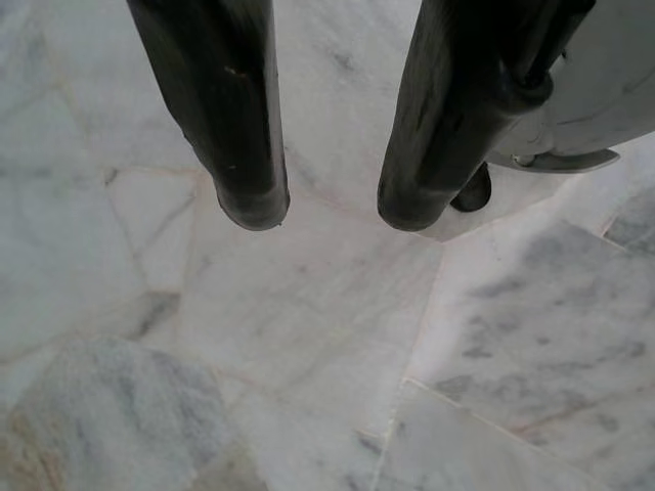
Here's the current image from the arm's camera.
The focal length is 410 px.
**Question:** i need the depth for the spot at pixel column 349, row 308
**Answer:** It's roughly 63.2 cm from the lens.

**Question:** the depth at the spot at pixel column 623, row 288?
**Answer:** Looks like 58.0 cm.

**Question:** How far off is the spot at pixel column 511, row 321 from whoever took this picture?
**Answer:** Somewhere near 60.0 cm.

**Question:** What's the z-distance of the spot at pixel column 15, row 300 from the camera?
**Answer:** The camera is 72.8 cm from the spot at pixel column 15, row 300.

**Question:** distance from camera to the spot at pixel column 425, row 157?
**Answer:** About 6.8 cm.

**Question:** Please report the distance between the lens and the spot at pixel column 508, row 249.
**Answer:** Estimated at 59.6 cm.

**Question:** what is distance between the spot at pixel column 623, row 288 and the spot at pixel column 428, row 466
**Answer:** Approximately 39.6 cm.

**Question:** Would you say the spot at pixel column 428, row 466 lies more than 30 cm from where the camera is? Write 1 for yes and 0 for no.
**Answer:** 1

